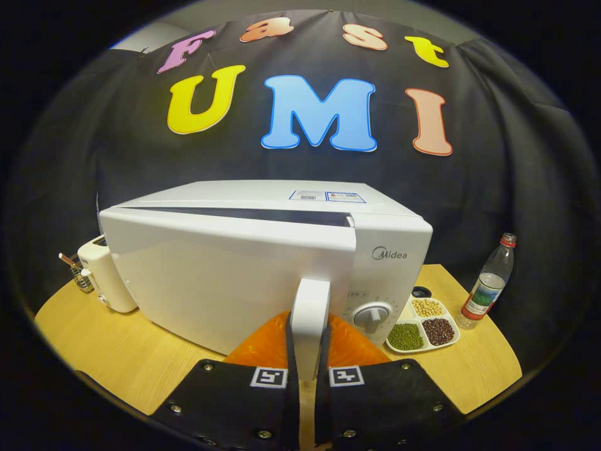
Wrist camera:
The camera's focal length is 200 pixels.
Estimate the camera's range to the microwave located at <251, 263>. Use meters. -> 0.143
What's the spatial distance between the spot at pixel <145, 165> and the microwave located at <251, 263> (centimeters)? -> 76.6
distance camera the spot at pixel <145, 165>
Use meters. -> 0.581
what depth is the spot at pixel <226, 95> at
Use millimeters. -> 517
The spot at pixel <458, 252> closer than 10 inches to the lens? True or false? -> false
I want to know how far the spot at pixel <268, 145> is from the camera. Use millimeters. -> 571
